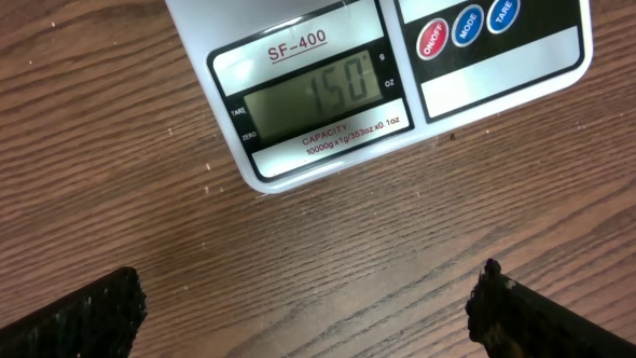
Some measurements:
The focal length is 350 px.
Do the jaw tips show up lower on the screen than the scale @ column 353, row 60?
yes

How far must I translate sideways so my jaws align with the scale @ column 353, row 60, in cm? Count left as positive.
-1.5

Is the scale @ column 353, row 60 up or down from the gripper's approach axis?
up

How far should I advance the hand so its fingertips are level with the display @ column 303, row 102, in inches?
2.5

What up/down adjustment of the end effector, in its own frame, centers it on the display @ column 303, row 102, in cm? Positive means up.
3.3

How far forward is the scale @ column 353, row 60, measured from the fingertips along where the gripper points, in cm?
6.8

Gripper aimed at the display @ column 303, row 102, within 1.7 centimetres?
no

